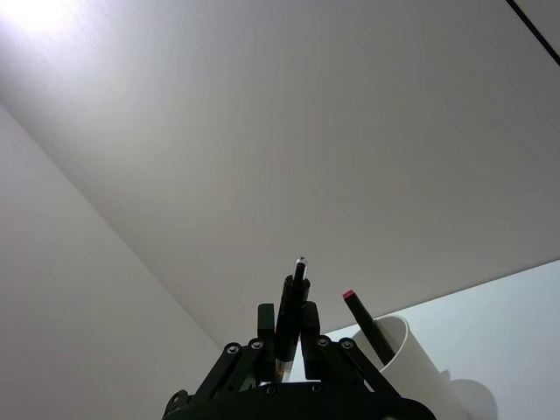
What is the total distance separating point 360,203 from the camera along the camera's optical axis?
1.737 feet

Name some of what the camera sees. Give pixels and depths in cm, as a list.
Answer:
- pen holder (411, 359): 29.9 cm

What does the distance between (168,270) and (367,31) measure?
0.77m

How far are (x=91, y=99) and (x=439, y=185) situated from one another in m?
0.69

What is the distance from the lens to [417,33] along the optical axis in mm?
378

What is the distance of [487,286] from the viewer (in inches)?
18.87

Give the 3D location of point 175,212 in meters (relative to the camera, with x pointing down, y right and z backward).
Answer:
(0.004, -0.228, -0.769)

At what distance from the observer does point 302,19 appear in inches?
17.17

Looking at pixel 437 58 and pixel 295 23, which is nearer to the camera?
pixel 437 58

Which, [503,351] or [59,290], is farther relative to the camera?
[59,290]

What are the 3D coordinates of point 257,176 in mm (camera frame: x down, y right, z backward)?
(-60, -35, -605)

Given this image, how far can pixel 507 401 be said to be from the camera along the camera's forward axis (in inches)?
12.76

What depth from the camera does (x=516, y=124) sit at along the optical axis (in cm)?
37.3

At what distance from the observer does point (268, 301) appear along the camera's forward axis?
0.77 m

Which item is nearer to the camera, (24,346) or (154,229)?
(24,346)

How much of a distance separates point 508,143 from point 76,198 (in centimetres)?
90.5

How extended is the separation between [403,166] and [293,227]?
23.2 cm

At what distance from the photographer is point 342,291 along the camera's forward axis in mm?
644
